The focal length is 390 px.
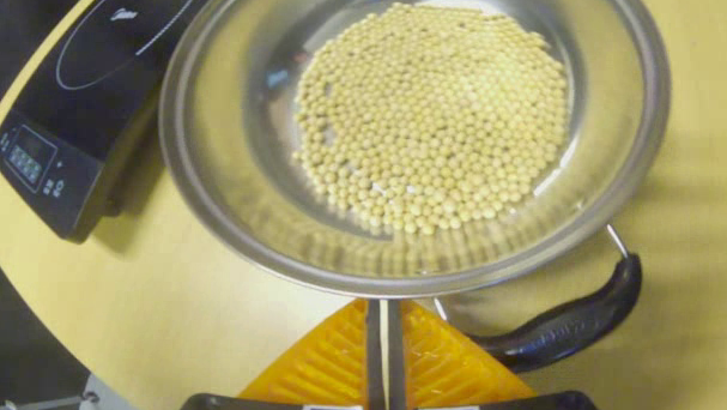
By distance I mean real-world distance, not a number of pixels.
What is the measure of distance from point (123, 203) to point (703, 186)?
406 mm

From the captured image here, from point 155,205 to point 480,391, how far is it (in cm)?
24.7

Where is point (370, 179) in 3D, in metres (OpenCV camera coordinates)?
(0.004, -0.016, 0.210)

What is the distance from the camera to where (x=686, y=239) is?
16.5 cm

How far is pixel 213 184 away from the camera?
0.582 feet

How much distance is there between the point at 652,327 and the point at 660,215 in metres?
0.074

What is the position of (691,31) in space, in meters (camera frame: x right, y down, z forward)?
(0.274, -0.149, 0.199)

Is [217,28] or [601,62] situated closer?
[601,62]

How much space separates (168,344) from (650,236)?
30.1cm

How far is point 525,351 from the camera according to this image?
0.462 ft

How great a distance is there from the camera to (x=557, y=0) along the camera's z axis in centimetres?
18.1

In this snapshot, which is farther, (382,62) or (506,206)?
(382,62)

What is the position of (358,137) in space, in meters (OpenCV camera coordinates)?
(-0.003, -0.044, 0.219)

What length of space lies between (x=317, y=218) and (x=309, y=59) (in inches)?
5.02

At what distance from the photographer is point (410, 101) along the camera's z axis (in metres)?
0.220

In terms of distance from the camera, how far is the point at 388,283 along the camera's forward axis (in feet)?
0.451

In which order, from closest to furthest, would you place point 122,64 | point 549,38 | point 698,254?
point 698,254, point 549,38, point 122,64

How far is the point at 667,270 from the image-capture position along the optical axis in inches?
6.45

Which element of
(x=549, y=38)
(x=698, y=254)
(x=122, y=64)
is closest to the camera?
(x=698, y=254)

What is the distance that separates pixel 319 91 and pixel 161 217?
0.149 m

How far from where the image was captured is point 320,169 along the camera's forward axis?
0.712 feet

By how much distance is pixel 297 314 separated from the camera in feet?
0.673

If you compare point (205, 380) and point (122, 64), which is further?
point (122, 64)
